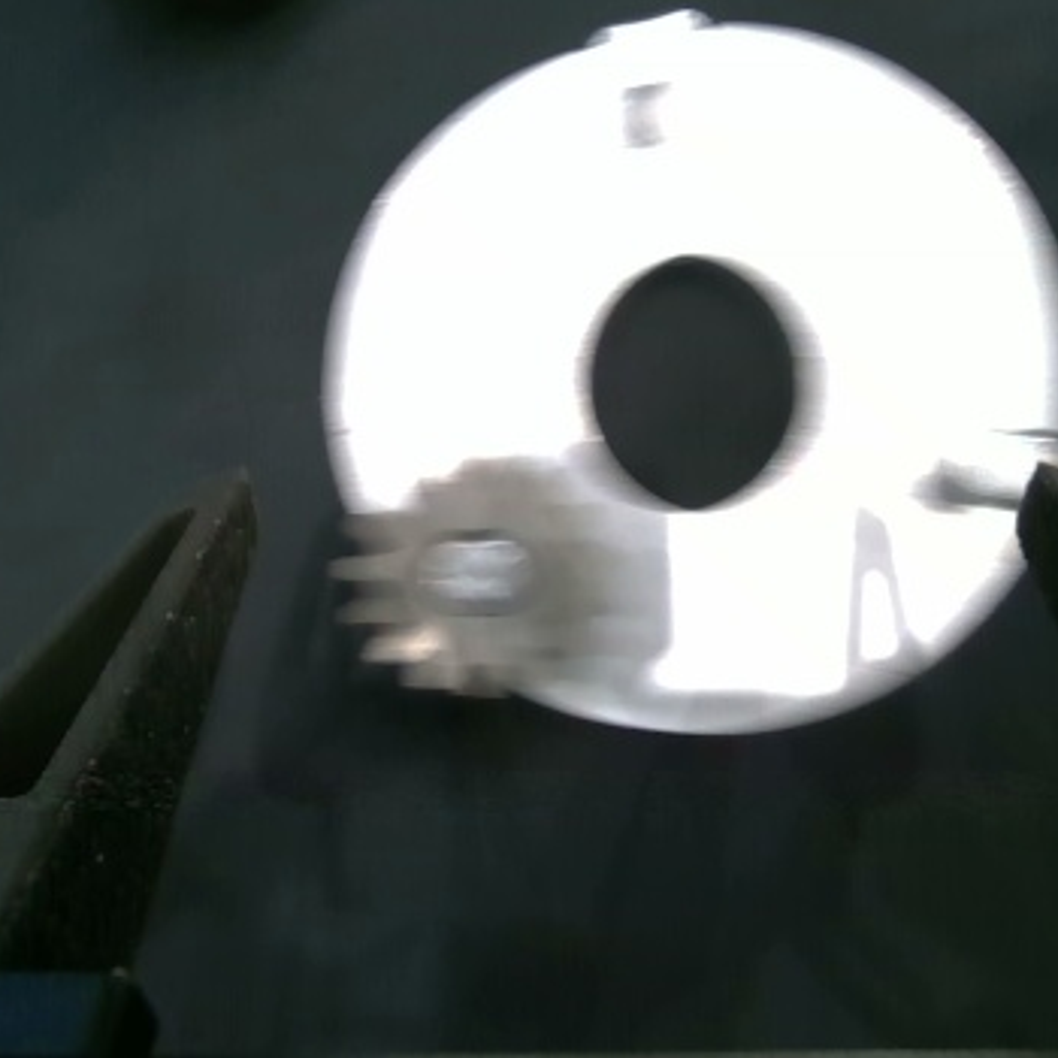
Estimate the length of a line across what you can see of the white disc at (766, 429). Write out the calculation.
Physical span ≈ 14.3 cm
Endpoints: (470, 107), (959, 639)
Apparent span = √((959 − 470)² + (639 − 107)²) = 723 px
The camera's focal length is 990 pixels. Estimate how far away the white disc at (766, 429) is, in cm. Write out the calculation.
Depth = focal length × physical span / apparent span = 990 × 14.3 / 723 = 19.6 cm
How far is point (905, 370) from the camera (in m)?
0.191
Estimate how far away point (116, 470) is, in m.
0.200
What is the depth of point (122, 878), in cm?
8.5
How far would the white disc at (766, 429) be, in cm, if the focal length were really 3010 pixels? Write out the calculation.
Depth = focal length × physical span / apparent span = 3010 × 14.3 / 723 = 59.5 cm
